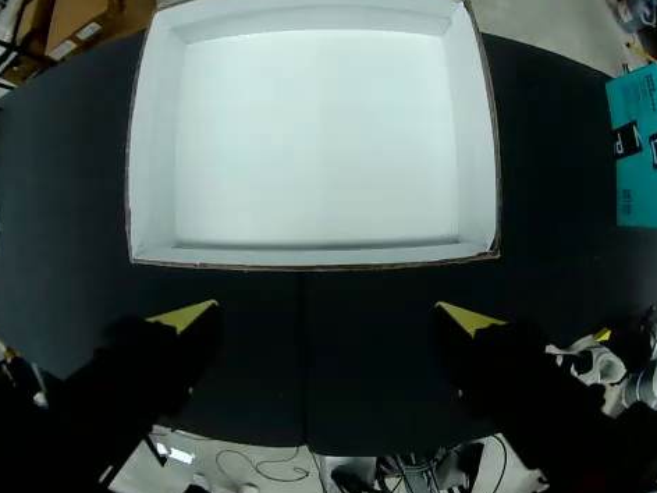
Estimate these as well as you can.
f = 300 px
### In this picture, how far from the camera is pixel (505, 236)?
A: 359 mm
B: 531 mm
A

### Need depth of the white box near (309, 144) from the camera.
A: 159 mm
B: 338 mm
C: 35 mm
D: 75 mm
B

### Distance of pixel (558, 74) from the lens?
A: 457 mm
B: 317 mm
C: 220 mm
B

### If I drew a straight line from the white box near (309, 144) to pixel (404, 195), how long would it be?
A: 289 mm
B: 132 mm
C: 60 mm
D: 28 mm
B

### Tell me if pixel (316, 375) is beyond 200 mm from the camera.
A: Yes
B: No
A

